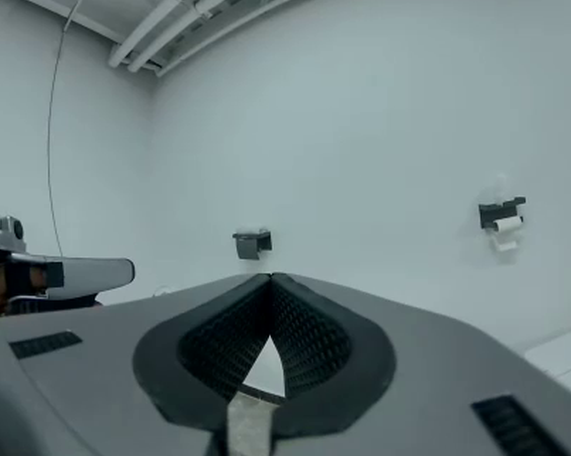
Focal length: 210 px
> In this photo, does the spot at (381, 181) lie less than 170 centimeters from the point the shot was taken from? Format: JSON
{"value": true}
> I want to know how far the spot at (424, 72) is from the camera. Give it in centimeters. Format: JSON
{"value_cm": 68.9}
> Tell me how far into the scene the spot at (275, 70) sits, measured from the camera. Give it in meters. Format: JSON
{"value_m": 0.988}
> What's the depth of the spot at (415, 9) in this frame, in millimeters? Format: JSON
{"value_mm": 616}
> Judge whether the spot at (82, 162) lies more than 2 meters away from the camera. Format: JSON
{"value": false}
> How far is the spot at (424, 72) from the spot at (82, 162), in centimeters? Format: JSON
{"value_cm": 213.3}
